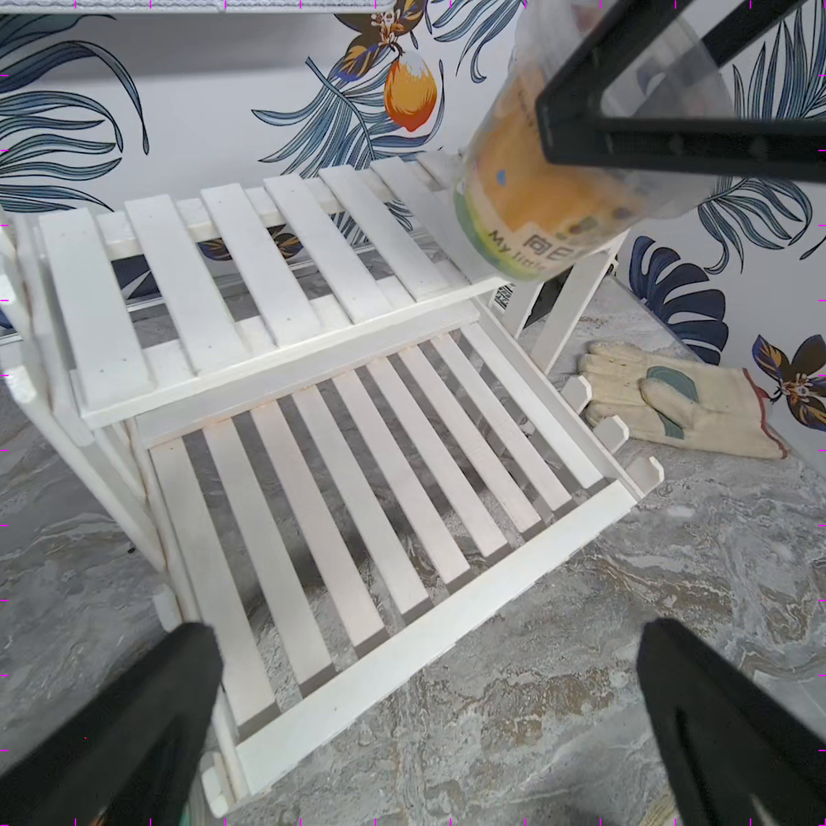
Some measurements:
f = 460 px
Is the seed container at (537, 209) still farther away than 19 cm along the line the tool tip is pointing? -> nope
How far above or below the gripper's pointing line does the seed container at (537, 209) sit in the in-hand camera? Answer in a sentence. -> Shift 6.7 cm up to line up.
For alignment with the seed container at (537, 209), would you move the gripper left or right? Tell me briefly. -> Hmm, right.
